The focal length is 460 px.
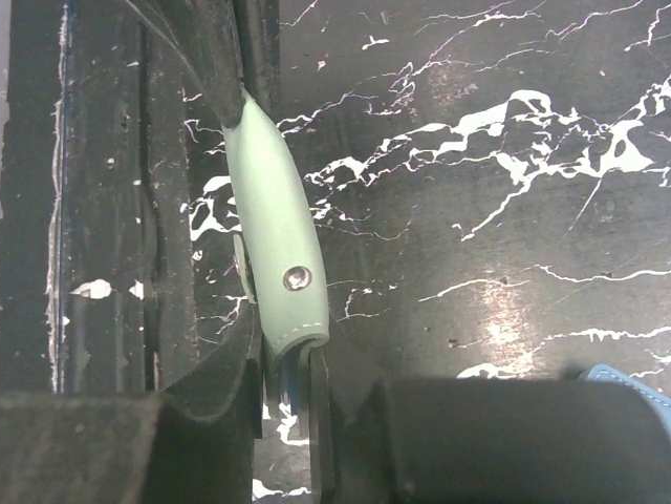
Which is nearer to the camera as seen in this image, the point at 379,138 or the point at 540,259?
the point at 540,259

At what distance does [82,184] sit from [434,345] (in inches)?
10.18

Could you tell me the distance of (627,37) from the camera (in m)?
0.252

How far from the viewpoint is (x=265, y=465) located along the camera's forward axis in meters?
0.237

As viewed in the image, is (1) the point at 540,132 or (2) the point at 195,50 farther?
(1) the point at 540,132

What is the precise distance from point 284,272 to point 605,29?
248 millimetres

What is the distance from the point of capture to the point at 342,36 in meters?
0.288

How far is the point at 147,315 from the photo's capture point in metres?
0.276

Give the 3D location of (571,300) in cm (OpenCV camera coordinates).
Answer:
(11.3, 2.4, 22.8)

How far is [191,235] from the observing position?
27.8cm

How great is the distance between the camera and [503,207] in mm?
244

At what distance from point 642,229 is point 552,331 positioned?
0.213 feet

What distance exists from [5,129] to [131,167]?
0.124 metres

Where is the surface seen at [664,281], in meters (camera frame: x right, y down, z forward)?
(0.151, 0.014, 0.223)

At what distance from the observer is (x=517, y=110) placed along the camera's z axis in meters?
0.255

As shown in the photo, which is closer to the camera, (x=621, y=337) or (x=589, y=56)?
(x=621, y=337)

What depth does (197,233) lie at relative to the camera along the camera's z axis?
0.277 meters
